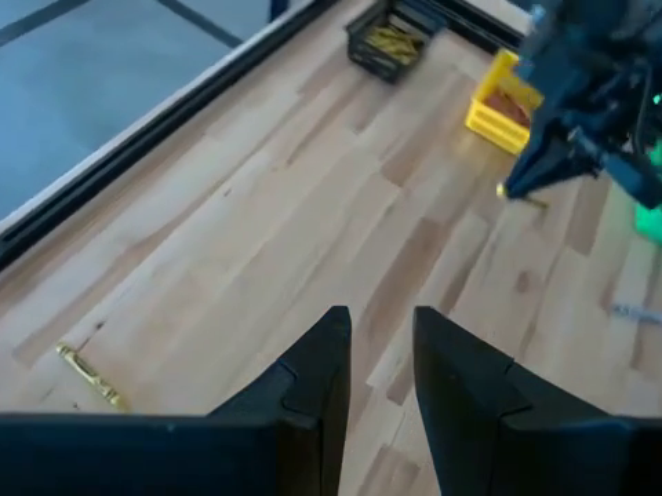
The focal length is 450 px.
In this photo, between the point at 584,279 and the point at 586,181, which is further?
the point at 586,181

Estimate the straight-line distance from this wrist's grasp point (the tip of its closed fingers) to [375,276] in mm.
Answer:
416

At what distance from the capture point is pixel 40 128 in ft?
5.034

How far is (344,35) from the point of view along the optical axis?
0.723 metres

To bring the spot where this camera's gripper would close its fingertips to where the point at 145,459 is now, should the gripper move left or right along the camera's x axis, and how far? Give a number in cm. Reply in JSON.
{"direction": "left", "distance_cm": 2.8}

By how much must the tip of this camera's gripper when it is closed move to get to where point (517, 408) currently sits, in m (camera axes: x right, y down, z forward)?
(0.012, 0.002, -0.050)

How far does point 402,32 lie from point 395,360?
0.546m

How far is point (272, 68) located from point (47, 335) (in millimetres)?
454

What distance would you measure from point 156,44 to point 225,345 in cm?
175.8

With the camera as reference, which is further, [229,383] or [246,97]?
[246,97]

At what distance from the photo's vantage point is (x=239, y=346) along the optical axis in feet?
1.496

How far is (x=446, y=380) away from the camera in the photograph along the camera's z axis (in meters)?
0.078

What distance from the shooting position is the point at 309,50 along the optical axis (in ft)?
2.265

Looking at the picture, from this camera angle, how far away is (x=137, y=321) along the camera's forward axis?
0.449m

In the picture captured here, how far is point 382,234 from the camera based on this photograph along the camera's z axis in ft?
1.814

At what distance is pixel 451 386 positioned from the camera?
0.249 ft

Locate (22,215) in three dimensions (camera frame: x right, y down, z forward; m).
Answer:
(-0.316, -0.033, 0.464)

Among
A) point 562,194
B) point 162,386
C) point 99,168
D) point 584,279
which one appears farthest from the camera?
point 562,194

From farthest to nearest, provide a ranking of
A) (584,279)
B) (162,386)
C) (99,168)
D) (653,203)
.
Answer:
(584,279), (99,168), (162,386), (653,203)

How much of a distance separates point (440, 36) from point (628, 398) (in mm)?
630

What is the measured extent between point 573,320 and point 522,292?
72mm

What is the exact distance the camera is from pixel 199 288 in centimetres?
47.8

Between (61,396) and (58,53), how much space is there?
1756 mm

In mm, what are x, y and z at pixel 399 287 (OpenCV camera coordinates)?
(80, 46, 521)

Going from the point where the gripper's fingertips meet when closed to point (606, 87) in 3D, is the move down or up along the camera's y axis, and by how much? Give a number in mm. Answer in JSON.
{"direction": "up", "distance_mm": 143}

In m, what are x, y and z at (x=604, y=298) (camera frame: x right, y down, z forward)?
(0.358, 0.066, 0.569)
